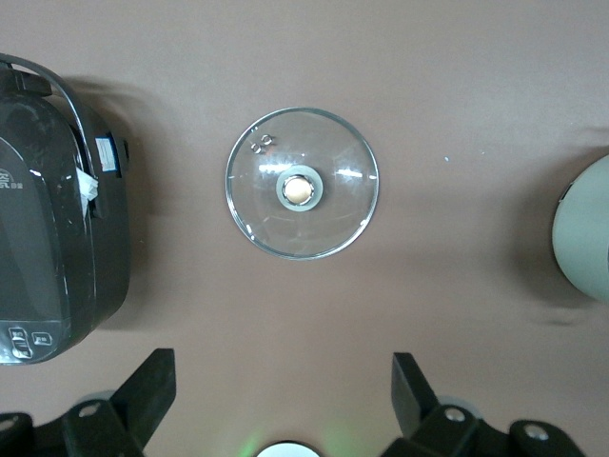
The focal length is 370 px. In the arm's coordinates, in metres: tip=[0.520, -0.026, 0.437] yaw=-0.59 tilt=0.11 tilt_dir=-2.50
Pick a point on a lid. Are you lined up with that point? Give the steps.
Lid: pixel (303, 171)
Where the gripper would land: (310, 218)
Error right in the image ≈ -0.008 m
Error up in the image ≈ 0.077 m
Image right, in the arm's axes = (cos(yaw), sin(yaw)) = (cos(-0.59), sin(-0.59)) = (0.831, -0.556)
Image up, in the arm's axes = (-sin(yaw), cos(yaw)) = (0.556, 0.831)
Move = error right × image right + error up × image up = -0.008 × (0.831, -0.556) + 0.077 × (0.556, 0.831) = (0.036, 0.068) m
Target = tip + move = (0.520, -0.026) + (0.036, 0.068) = (0.556, 0.042) m
Distance to move = √(0.036² + 0.068²) = 0.077 m
Lined up (within 0.02 m)? 0.077 ≥ 0.02, so no
